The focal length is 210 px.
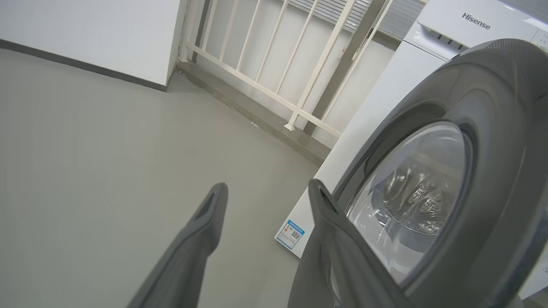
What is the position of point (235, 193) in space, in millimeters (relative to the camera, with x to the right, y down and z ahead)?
(-143, 174, 831)

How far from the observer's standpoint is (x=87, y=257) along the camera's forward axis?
0.468 m

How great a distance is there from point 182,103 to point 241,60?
0.455 meters

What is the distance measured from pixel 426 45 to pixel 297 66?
3.042ft

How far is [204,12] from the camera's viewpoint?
1.335 meters

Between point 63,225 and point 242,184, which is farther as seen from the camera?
point 242,184

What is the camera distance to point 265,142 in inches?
49.73

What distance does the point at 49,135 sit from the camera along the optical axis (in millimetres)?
694

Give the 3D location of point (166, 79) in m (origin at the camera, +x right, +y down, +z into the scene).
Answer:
(-0.628, -0.418, 1.240)

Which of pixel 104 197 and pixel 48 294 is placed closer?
pixel 48 294

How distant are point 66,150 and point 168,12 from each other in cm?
81.2

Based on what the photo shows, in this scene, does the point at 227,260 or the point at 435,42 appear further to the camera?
the point at 227,260

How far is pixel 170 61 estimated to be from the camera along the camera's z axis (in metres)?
1.240

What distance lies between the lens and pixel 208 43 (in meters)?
1.404

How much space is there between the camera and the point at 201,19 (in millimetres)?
1358

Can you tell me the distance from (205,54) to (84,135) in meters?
0.925

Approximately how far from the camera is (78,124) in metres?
0.790

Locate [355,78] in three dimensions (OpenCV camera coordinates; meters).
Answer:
(0.482, -0.412, 1.201)

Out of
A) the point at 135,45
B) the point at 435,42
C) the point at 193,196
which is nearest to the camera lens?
the point at 435,42

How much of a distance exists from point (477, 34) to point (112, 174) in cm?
99.8

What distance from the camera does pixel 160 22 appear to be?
1069mm

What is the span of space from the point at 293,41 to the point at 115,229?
3.950 feet

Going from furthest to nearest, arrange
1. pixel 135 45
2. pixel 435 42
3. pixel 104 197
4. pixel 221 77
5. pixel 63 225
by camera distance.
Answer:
pixel 221 77 > pixel 135 45 > pixel 104 197 > pixel 63 225 > pixel 435 42
